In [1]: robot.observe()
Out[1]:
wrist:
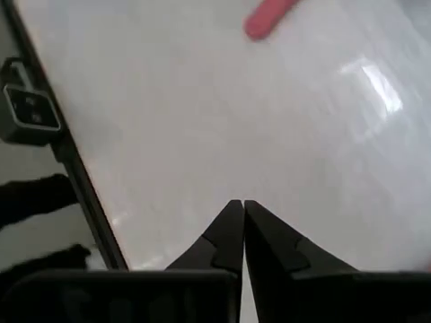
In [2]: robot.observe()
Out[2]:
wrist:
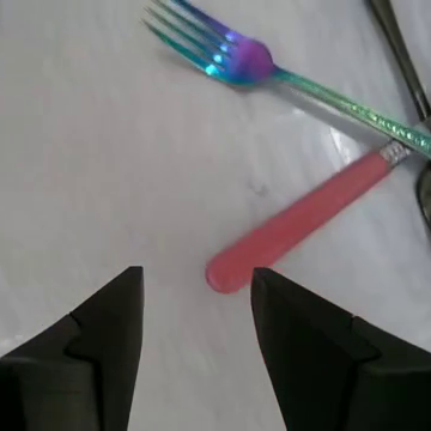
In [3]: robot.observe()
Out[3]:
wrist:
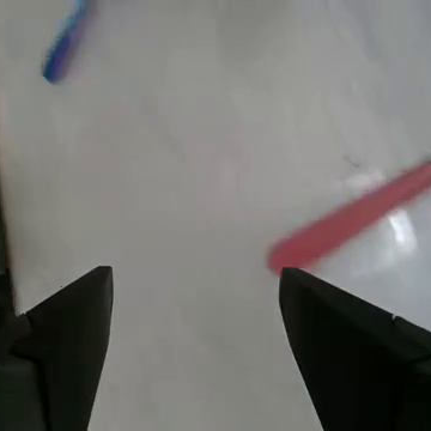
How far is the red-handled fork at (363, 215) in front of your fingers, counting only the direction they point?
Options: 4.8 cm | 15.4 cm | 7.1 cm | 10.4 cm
10.4 cm

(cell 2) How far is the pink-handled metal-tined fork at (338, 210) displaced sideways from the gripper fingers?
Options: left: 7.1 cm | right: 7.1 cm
right: 7.1 cm

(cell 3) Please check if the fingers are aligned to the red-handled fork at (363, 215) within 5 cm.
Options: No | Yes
No

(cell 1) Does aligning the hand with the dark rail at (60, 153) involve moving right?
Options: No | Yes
No

